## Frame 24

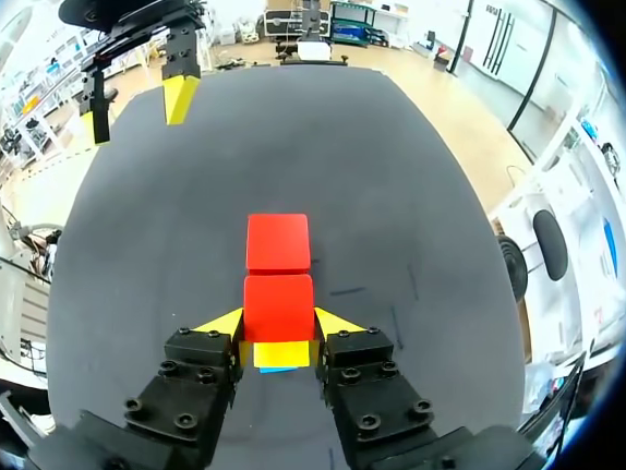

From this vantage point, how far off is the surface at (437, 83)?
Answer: It's about 2.364 meters away.
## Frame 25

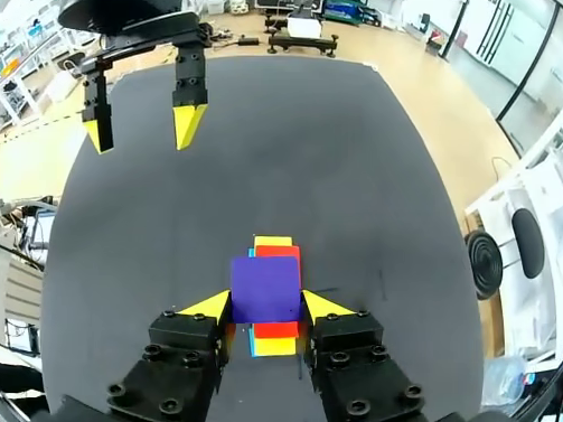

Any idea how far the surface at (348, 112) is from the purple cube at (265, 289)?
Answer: Straight line: 0.401 meters.
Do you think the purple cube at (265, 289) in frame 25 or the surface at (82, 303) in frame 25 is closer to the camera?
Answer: Closer: the purple cube at (265, 289) in frame 25
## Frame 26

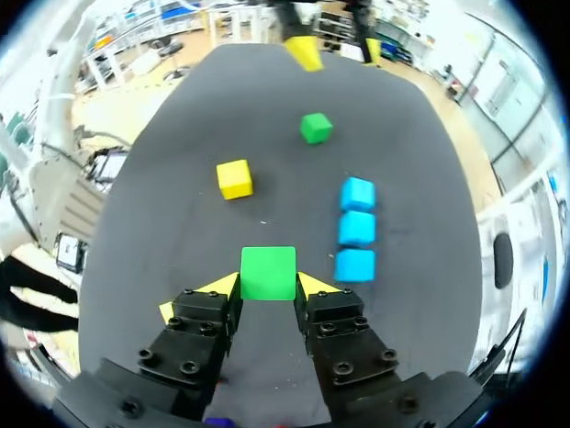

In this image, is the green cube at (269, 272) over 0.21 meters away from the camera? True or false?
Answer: False.
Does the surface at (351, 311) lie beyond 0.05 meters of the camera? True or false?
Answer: True.
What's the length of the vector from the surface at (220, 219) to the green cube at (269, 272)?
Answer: That's roughly 0.128 meters.
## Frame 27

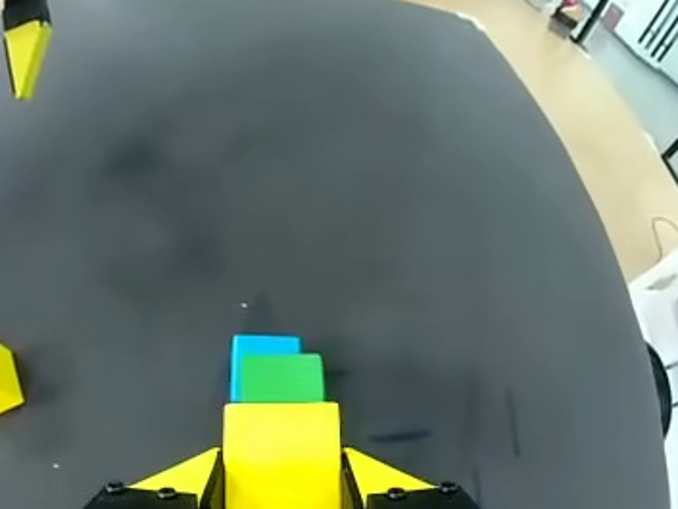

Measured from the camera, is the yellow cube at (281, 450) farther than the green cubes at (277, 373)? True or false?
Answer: False.
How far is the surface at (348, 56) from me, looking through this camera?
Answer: It's about 0.361 meters away.
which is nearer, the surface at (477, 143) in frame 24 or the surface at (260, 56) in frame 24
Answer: Going with the surface at (477, 143) in frame 24.
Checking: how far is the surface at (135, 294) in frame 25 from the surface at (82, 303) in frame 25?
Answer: That's roughly 0.096 meters.
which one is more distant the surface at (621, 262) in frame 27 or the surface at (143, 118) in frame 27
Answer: The farther one is the surface at (621, 262) in frame 27.
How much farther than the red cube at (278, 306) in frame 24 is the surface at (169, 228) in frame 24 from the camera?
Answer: That's about 0.141 meters.
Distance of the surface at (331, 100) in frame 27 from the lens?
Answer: 0.315 meters.
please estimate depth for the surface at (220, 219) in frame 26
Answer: About 0.208 meters.
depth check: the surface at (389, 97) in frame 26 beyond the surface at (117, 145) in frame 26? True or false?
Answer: False.
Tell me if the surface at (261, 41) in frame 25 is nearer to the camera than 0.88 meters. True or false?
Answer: False.
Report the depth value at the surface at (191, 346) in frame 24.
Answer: The surface at (191, 346) in frame 24 sits about 0.066 meters away.
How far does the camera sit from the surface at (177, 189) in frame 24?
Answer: Estimated at 0.258 meters.
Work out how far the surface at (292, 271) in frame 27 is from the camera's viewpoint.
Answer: It's roughly 0.226 meters from the lens.
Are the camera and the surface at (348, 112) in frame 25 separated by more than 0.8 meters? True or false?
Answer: False.
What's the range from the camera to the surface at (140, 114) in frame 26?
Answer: Looks like 1.303 meters.
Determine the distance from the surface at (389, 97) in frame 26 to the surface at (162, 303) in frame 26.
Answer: Approximately 0.564 meters.
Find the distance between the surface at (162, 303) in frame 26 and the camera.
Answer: Somewhere near 0.164 meters.
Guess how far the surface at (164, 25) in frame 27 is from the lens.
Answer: The surface at (164, 25) in frame 27 sits about 0.338 meters away.
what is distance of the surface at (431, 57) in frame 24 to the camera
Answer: The depth is 2.894 meters.
